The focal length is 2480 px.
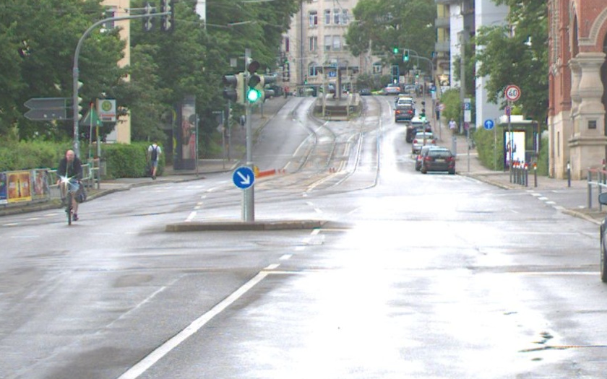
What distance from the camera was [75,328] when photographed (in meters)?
23.0

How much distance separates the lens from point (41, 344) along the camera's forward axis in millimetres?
20914

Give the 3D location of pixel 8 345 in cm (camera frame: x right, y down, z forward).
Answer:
(-248, 131, 2092)

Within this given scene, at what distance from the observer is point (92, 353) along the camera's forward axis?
20087mm

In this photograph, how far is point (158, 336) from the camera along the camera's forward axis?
21917mm

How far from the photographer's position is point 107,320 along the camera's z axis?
24118 millimetres

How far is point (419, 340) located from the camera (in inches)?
837

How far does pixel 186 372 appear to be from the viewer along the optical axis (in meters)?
18.5

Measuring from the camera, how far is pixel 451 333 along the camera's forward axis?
22163 millimetres

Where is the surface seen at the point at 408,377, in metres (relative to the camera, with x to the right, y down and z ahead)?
(0.76, 1.35, 17.92)

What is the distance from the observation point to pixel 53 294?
28.7 metres

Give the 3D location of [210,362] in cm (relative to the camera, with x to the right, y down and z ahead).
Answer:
(-72, 134, 1929)
